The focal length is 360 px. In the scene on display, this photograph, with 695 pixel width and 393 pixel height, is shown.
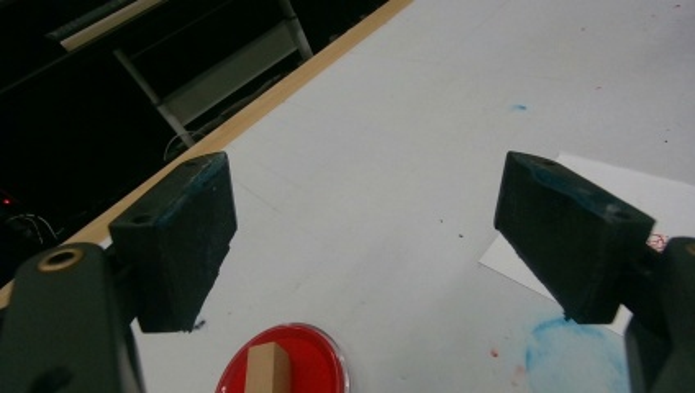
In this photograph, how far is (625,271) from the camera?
7.1cm

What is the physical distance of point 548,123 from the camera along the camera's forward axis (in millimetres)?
274

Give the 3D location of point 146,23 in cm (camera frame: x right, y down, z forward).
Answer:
(-75.2, -65.1, 132.8)

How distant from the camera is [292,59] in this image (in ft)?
6.054

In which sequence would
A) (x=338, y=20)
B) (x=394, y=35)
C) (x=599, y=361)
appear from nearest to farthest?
(x=599, y=361), (x=394, y=35), (x=338, y=20)

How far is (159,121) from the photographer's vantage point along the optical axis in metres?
1.591

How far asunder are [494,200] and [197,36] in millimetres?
1663

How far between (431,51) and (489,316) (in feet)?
1.053

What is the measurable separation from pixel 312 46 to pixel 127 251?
1989mm

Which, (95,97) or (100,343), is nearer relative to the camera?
(100,343)

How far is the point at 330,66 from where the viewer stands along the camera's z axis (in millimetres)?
474

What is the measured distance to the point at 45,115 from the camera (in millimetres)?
1424

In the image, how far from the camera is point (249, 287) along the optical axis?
0.261 meters

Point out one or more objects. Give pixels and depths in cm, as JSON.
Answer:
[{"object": "wooden stamp", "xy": [269, 370], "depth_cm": 17.3}]

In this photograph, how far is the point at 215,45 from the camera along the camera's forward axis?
1.610 m

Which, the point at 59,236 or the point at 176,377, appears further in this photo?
the point at 59,236

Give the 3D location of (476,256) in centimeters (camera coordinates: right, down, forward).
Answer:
(8.0, 3.7, 21.8)

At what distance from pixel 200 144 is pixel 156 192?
1.446ft
